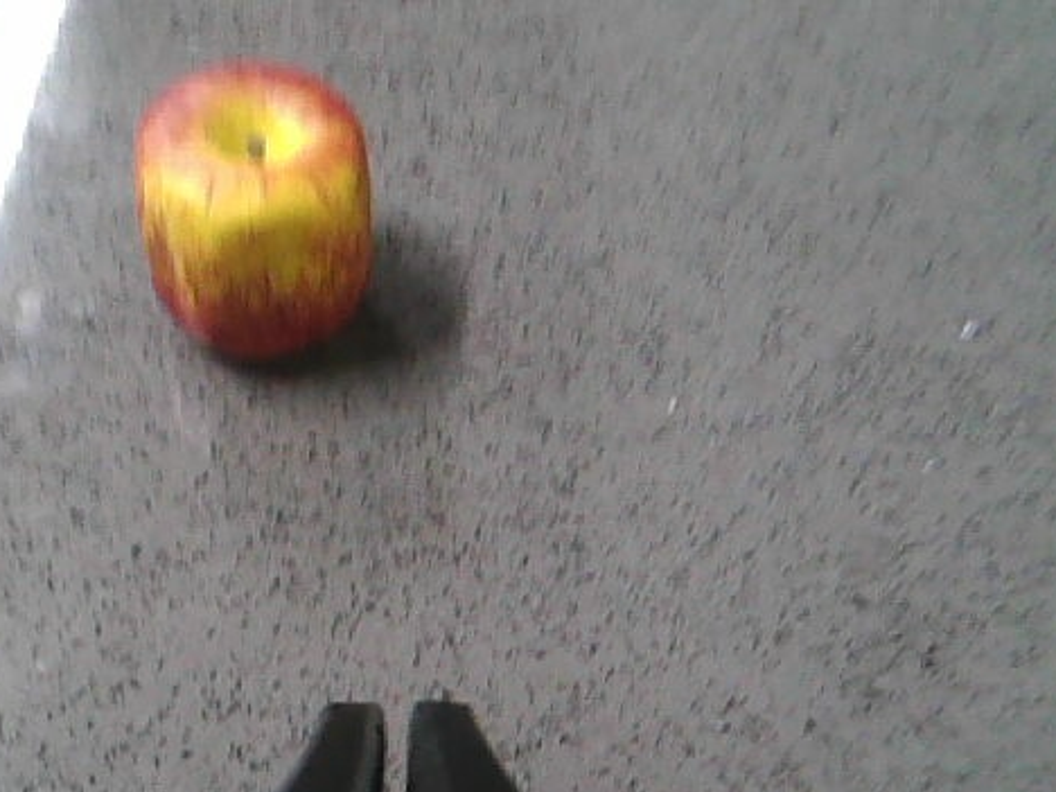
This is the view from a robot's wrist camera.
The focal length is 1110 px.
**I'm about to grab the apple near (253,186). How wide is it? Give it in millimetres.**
59 mm

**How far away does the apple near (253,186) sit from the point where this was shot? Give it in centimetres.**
27.9 cm

